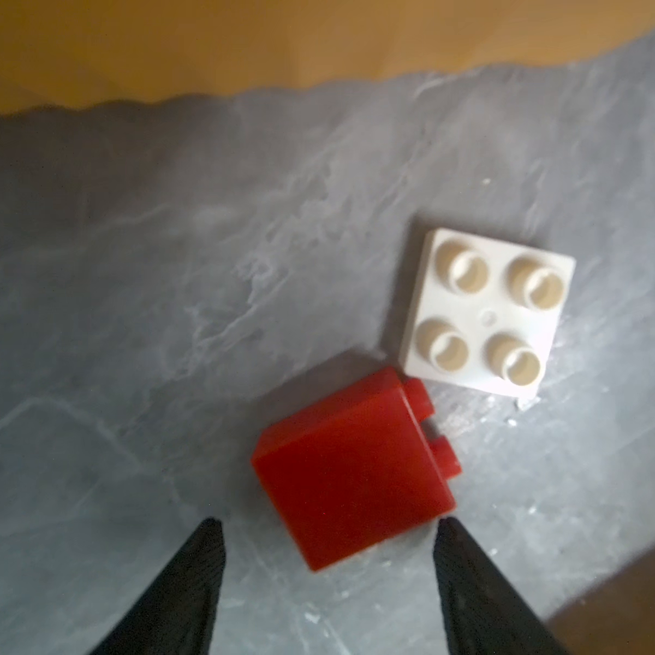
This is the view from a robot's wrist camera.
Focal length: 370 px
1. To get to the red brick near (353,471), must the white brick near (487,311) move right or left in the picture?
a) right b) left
b
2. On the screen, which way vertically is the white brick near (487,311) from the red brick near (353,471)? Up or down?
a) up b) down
a
